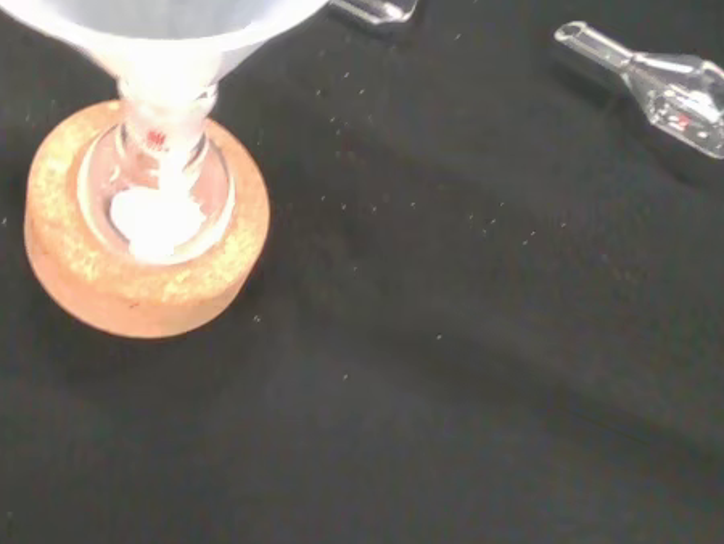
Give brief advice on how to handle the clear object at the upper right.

Grip gently; it's fragile glass

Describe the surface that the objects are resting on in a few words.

A dark black surface

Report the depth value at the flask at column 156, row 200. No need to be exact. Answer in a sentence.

From where the picture was taken, the flask at column 156, row 200 is about 31 cm away.

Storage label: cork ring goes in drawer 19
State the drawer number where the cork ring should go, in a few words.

Drawer 19

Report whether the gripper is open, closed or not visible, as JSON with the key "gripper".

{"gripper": "not visible"}

